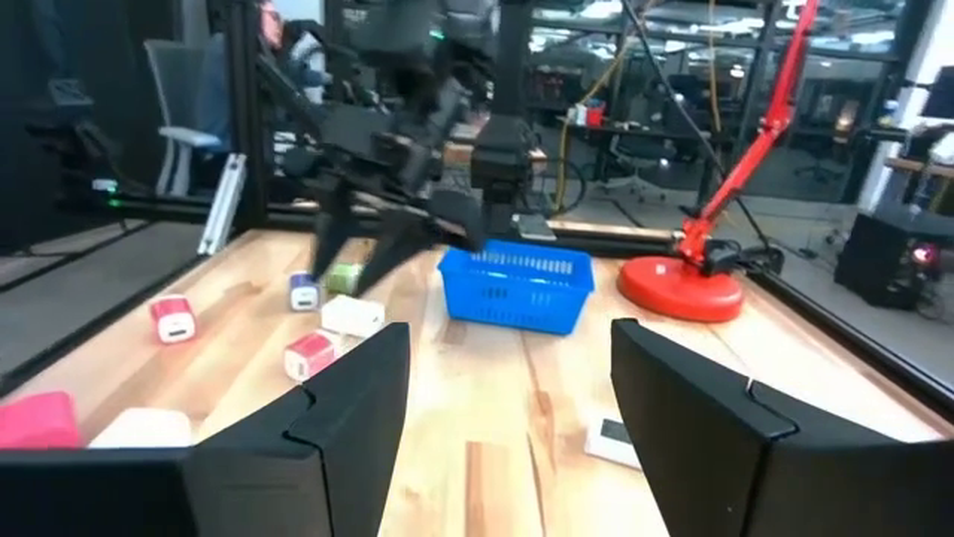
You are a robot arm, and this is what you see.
What's the planar correction from the current tool axis to the pink charger near column 38, row 418 in cm? 26.0 left; 12.3 down
Please tell me the depth of the pink charger near column 38, row 418 as seen from the camera. [cm] Leave out the unit. 27.4
